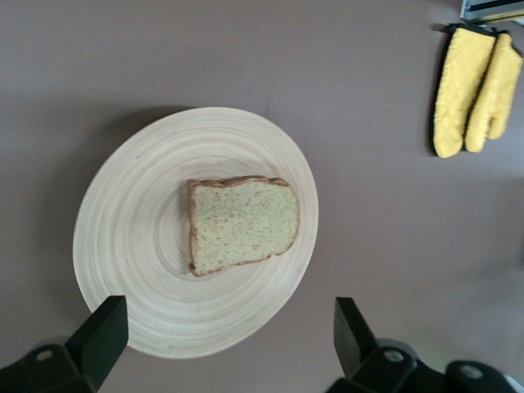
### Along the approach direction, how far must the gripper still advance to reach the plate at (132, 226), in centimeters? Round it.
22

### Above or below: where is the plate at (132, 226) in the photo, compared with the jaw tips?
above

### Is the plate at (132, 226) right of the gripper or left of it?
left

